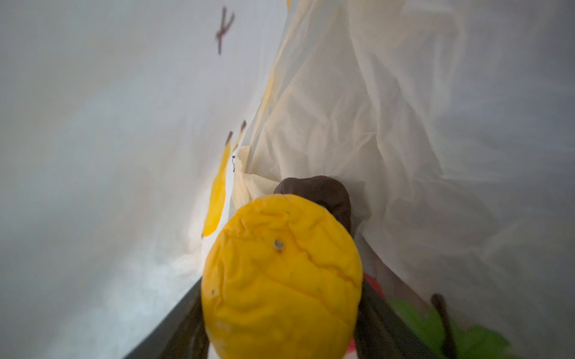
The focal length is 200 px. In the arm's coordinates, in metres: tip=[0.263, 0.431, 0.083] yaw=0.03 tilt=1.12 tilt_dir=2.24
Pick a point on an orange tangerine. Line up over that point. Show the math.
Orange tangerine: pixel (279, 273)
Spot straight below the gripper: (284, 289)
Gap right in the picture ≈ 0.022 m (measured parallel to the ground, though from here the point appears left of the landing spot)
Gap up in the picture ≈ 0.008 m
Picture right, in the arm's axes = (cos(yaw), sin(yaw)) = (cos(0.03), sin(0.03)) = (1.000, 0.030)
Picture up, in the arm's axes = (-sin(yaw), cos(yaw)) = (-0.030, 1.000)
Move = gap right · picture right + gap up · picture up = 0.022 · (1.000, 0.030) + 0.008 · (-0.030, 1.000) = (0.022, 0.009) m
Goal = tip + move = (0.263, 0.431) + (0.022, 0.009) = (0.285, 0.440) m
Distance to move = √(0.022² + 0.009²) = 0.024 m
Lined up already (within 0.02 m)? 0.024 ≥ 0.02, so no
